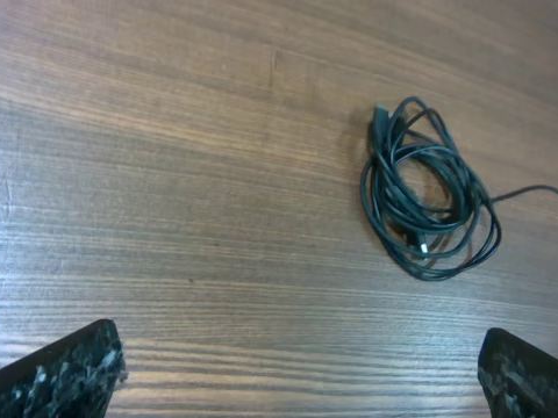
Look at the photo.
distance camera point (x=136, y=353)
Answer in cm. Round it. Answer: Looks like 20 centimeters.
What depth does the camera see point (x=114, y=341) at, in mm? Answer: 96 millimeters, roughly.
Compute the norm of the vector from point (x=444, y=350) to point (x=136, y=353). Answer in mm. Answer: That's roughly 206 millimeters.
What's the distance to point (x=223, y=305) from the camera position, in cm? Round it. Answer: Depth: 23 centimeters.
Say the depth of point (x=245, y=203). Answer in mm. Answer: Roughly 250 millimeters from the viewpoint.
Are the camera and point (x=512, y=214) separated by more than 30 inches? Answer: nope
